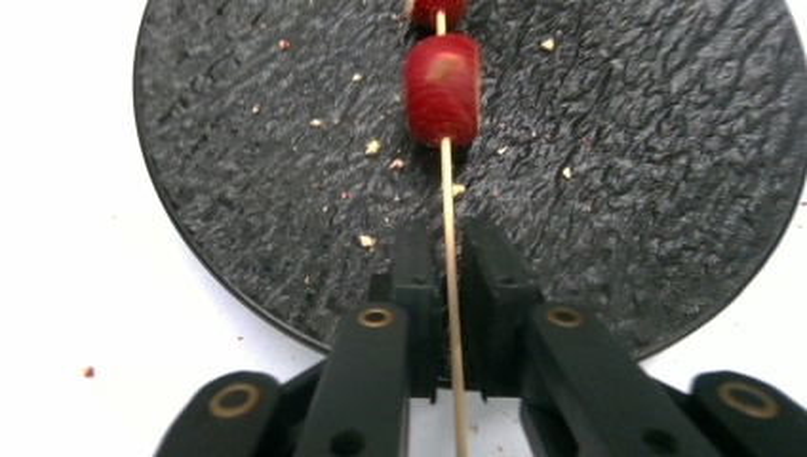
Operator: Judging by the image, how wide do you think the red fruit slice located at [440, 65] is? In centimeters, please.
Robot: approx. 1.8 cm
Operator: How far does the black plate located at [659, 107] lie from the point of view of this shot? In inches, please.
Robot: approx. 5.4 in
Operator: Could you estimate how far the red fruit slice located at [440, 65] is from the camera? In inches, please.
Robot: approx. 3.8 in
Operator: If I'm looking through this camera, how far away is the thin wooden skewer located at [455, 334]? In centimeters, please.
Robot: approx. 8.9 cm
